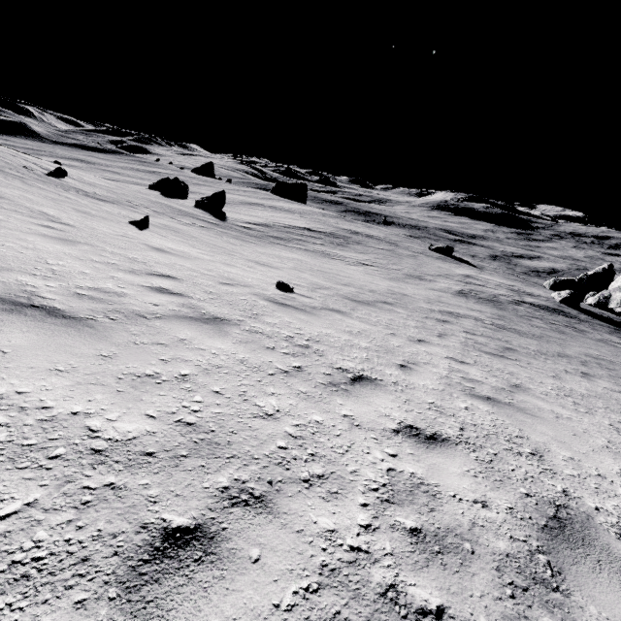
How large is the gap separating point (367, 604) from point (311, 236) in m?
28.5

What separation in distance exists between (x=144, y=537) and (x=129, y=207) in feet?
60.9

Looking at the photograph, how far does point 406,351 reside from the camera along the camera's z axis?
602cm

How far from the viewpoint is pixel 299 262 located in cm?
1571

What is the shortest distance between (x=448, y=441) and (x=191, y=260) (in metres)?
7.49

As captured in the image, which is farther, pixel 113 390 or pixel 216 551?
pixel 113 390

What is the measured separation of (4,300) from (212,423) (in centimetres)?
246

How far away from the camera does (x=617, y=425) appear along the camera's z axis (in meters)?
5.57

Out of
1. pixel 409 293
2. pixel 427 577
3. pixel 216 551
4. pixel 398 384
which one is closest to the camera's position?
pixel 216 551

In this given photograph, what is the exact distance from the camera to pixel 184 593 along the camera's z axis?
1181mm

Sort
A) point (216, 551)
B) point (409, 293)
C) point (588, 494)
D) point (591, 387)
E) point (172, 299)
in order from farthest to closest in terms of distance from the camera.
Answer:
point (409, 293) → point (591, 387) → point (172, 299) → point (588, 494) → point (216, 551)

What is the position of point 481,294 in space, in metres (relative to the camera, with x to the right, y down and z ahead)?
(11.26, -1.05, 20.42)

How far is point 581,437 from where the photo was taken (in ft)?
14.4

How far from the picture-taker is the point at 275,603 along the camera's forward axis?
1251 millimetres

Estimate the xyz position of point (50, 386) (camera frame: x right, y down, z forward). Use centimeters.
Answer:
(-168, 49, 201)

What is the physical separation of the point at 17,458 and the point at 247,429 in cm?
124

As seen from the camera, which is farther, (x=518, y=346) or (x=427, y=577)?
(x=518, y=346)

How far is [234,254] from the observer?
12500 millimetres

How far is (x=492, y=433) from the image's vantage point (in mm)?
3596

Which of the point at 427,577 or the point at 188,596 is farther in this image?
the point at 427,577

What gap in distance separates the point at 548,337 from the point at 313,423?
1502cm

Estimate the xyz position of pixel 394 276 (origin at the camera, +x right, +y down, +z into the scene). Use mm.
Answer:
(5309, -2179, 19641)

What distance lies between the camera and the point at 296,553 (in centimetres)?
148
